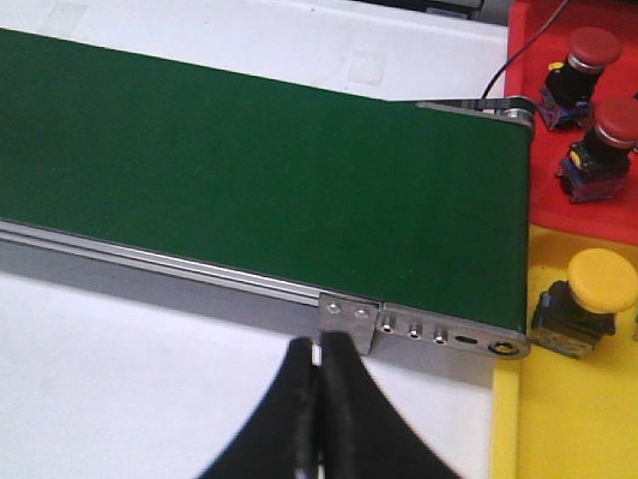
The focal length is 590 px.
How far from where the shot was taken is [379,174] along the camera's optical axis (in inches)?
14.26

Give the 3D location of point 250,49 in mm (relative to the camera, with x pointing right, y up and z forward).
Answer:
(-61, 168, 520)

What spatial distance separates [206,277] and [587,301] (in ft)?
0.675

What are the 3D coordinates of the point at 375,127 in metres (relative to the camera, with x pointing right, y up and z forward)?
(0.037, 0.072, 0.381)

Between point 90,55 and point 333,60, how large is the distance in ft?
0.675

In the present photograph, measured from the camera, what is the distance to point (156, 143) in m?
0.367

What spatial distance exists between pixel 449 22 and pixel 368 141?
237 millimetres

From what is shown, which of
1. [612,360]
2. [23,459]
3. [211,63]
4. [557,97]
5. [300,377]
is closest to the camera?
[300,377]

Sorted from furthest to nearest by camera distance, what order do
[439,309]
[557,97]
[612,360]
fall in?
[557,97]
[612,360]
[439,309]

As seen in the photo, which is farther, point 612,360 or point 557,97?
point 557,97

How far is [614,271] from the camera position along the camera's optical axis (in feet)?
1.052

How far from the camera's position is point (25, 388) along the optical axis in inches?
14.03

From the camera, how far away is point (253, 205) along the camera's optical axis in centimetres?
34.6

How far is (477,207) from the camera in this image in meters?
0.351

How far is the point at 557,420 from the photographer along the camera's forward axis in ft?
1.165

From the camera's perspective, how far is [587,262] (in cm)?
32.4

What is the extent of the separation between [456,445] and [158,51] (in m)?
0.398

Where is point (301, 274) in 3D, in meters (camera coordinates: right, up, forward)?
(-0.010, -0.019, 0.324)

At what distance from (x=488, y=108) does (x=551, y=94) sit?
0.095 metres

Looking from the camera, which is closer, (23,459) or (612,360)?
(23,459)

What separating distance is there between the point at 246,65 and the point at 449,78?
0.176 meters

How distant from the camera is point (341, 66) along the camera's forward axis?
51.2 centimetres

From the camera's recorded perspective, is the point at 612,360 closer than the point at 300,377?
No
